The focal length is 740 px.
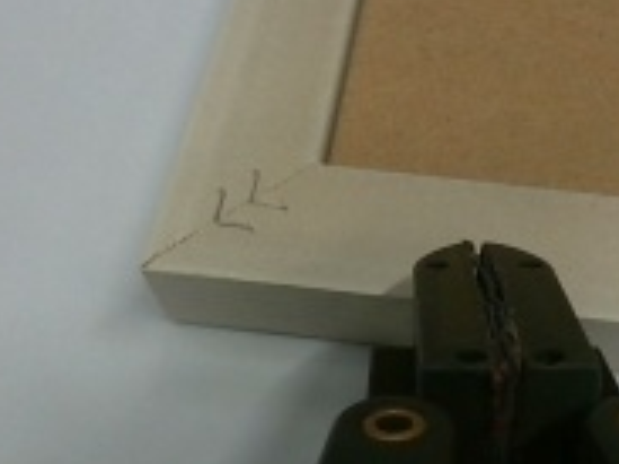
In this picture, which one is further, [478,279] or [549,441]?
[478,279]

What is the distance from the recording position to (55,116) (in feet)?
0.523

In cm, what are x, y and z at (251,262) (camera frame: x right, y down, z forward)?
(-0.9, 0.5, 12.8)

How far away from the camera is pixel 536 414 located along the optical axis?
75 millimetres

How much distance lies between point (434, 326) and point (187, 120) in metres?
0.088

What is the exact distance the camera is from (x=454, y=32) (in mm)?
175

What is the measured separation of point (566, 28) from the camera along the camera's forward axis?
6.87 inches

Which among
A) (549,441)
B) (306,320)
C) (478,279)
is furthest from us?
(306,320)

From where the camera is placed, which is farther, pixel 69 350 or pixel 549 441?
pixel 69 350

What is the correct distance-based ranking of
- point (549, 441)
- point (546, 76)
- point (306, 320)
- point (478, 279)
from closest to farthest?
point (549, 441)
point (478, 279)
point (306, 320)
point (546, 76)

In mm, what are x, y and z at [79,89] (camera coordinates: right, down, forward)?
(-47, -29, 163)

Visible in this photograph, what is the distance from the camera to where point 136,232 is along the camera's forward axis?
143 millimetres

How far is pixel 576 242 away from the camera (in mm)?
115

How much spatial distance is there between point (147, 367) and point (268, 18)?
8.0cm

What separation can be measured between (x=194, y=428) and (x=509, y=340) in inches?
2.38

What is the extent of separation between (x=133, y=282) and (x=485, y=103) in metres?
0.085

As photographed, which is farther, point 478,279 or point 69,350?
point 69,350

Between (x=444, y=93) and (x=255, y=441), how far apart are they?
0.293ft

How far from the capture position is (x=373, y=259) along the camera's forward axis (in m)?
0.113

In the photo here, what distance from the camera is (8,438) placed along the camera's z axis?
124mm

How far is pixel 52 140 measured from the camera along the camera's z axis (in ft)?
0.512

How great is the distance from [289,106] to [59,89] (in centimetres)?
5.1

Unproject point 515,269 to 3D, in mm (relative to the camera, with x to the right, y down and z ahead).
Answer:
(28, 5, 96)
